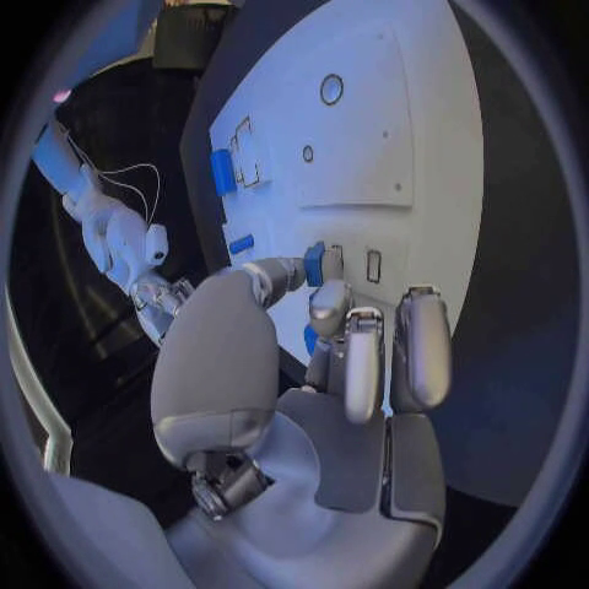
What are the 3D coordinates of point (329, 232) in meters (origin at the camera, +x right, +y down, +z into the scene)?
(0.032, -0.048, 0.156)

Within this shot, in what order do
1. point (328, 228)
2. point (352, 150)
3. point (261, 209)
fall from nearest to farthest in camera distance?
point (352, 150) → point (328, 228) → point (261, 209)

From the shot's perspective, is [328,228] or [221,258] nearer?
[328,228]

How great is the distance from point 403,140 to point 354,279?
0.105m

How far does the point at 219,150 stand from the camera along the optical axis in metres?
0.208

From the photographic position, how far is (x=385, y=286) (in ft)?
0.439

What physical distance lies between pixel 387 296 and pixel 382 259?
2.8 centimetres

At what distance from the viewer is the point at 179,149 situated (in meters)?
0.407

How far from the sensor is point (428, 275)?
0.350ft

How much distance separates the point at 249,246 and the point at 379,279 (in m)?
0.191

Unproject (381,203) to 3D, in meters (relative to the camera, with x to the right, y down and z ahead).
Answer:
(0.064, -0.056, 0.110)

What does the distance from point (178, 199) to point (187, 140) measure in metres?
0.182

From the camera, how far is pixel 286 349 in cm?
33.8

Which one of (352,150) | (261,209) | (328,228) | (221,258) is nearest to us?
(352,150)

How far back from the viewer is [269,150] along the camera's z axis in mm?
169

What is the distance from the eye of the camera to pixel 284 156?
6.20 inches

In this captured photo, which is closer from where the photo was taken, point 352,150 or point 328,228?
point 352,150

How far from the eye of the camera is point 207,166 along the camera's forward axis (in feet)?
0.990

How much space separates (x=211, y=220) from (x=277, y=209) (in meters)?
0.285

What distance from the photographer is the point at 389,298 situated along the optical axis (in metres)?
0.135

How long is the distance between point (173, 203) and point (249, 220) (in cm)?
46.2

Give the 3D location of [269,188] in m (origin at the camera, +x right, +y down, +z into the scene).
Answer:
(-0.035, -0.108, 0.194)

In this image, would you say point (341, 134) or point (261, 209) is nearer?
point (341, 134)
